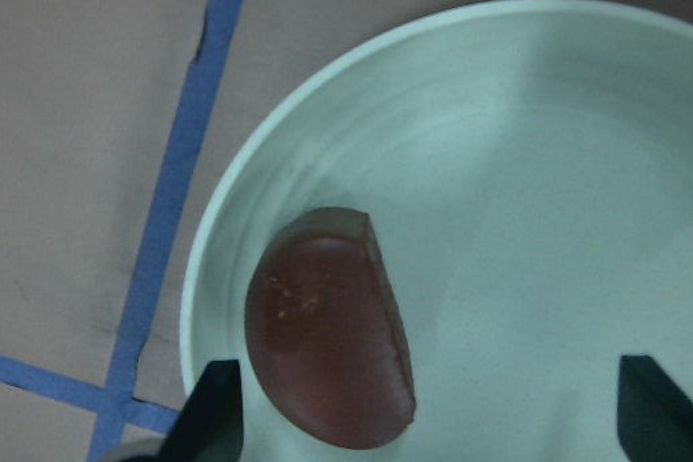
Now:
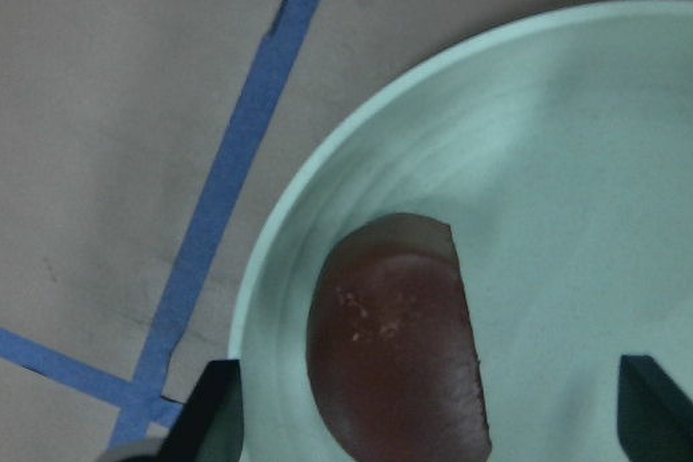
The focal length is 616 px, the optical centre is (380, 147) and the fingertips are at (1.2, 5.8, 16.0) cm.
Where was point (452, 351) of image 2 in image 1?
[367, 318]
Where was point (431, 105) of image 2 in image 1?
[338, 107]
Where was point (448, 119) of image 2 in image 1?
[356, 119]
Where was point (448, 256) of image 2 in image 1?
[359, 237]
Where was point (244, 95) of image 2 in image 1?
[178, 116]
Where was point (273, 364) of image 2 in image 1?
[225, 352]
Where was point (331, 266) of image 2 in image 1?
[261, 257]
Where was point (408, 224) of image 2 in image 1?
[328, 214]
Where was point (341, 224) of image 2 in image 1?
[273, 222]
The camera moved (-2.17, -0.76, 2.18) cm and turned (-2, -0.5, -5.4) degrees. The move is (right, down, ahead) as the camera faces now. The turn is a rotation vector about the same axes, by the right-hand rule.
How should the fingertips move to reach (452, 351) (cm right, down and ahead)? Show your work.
Match in image 1: (367, 318)
Lens distortion: small
With the camera's turn undone = (367, 318) rotated by (2, 0.5, 5.4) degrees = (358, 293)
Shift in x = 358 − 452 = -94 px
Pixels from centre = 358 − 380 = -22 px
Depth = (focal length × move right − pixels from centre × move ahead) ÷ shift = (616 × (-2.17) − (-22) × 2.18) ÷ (-94) = (-1336.72 − (-47.96)) ÷ (-94) = -1288.76 ÷ (-94) = 13.7 cm
Right of the camera = (x − centre x) × depth ÷ focal length = (452 − 380) × 13.7 ÷ 616 = 1.6 cm
Down from the camera = (y − centre y) × depth ÷ focal length = (351 − 147) × 13.7 ÷ 616 = 4.5 cm
Offset = (right, down, depth) − fingertips = (1.6, 4.5, 13.7) − (1.2, 5.8, 16.0) = (0.4, -1.3, -2.3) cm
Between the fingers? maybe
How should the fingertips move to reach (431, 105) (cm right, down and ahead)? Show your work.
Match in image 1: (338, 107)
Lens distortion: small
With the camera's turn undone = (338, 107) rotated by (2, 0.5, 5.4) degrees = (348, 82)
Shift in x = 348 − 431 = -83 px
Pixels from centre = 348 − 380 = -32 px
Depth = (focal length × move right − pixels from centre × move ahead) ÷ shift = (616 × (-2.17) − (-32) × 2.18) ÷ (-83) = (-1336.72 − (-69.76)) ÷ (-83) = -1266.96 ÷ (-83) = 15.3 cm
Right of the camera = (x − centre x) × depth ÷ focal length = (431 − 380) × 15.3 ÷ 616 = 1.3 cm
Down from the camera = (y − centre y) × depth ÷ focal length = (105 − 147) × 15.3 ÷ 616 = -1.0 cm
Offset = (right, down, depth) − fingertips = (1.3, -1.0, 15.3) − (1.2, 5.8, 16.0) = (0.1, -6.8, -0.7) cm
Between the fingers? no
